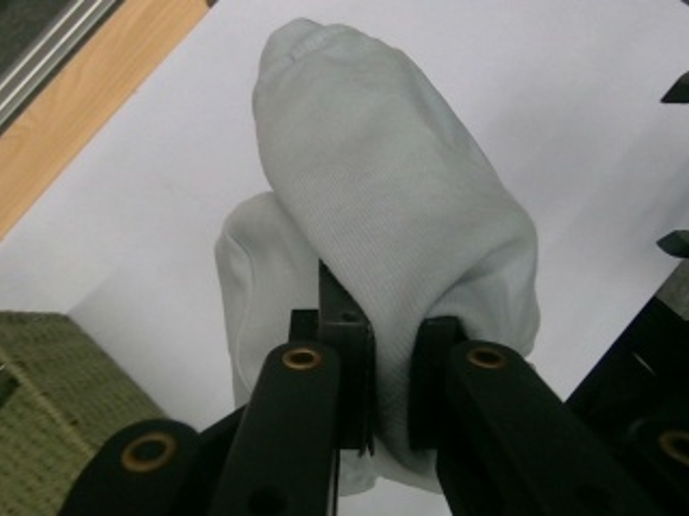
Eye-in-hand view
camera-to-cloth seen at (388, 203) distance:
9.7 centimetres
the point at (560, 198) depth estimate:
43.0 centimetres
Distance (the cloth seen at (388, 203), the point at (85, 319)):
42.5 centimetres
the point at (205, 50) depth:
45.8 centimetres
distance camera to the point at (85, 319):
43.0 centimetres
direct distance the point at (543, 50)–the point at (205, 50):
32.6 centimetres
distance camera to the point at (5, 289):
43.5 centimetres
